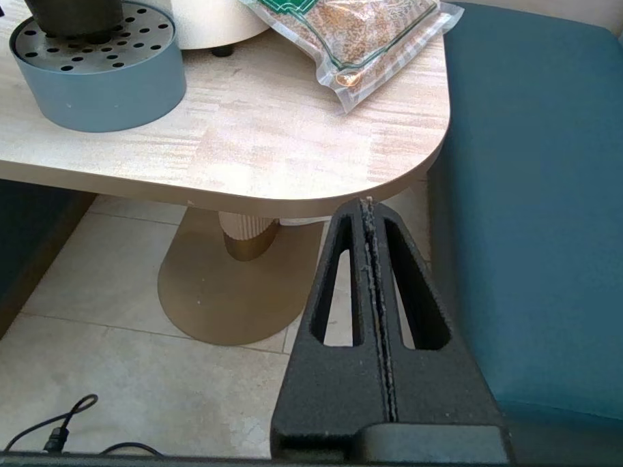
Does the camera see the blue bench seat at pixel column 567, row 211 from a shorter distance than the surface at column 91, row 178? (Y/N)
Answer:
N
Distance of the surface at column 295, row 67 relative to the surface at column 593, row 185? (Unit: cm) Reply in plain English.
Answer:
approx 54.9 cm
Given 20 cm, is the surface at column 295, row 67 nearer the camera than that? (Y/N)
Answer:
N
What's the depth of the surface at column 281, row 287 in this frame? (Unit: cm) Reply in plain English.
Answer:
About 104.3 cm.
What distance is the surface at column 408, row 81 from the camera at? (Unit: cm) Reply in plain English.
Answer:
It's roughly 39.0 cm from the lens.
Which one is more distant from the lens: the surface at column 593, row 185 or the surface at column 195, row 76? Reply in plain English.
Answer:
Probably the surface at column 593, row 185.
depth from camera for the surface at column 164, row 258
(Unit: cm) Reply in plain English.
Answer:
It's about 109.6 cm away.
